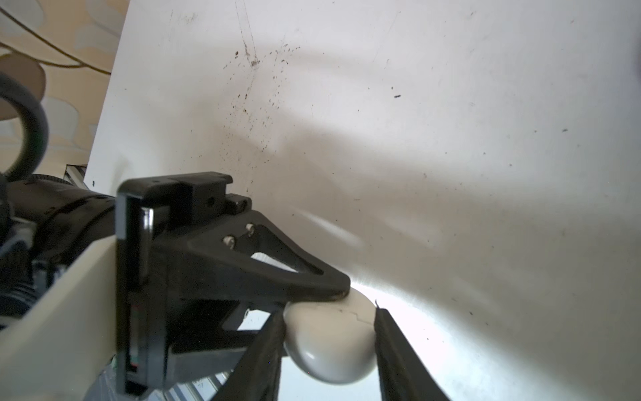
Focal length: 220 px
- Distance of the white case at [330, 358] from the gripper fingertips in metres?
- Roughly 0.01 metres.
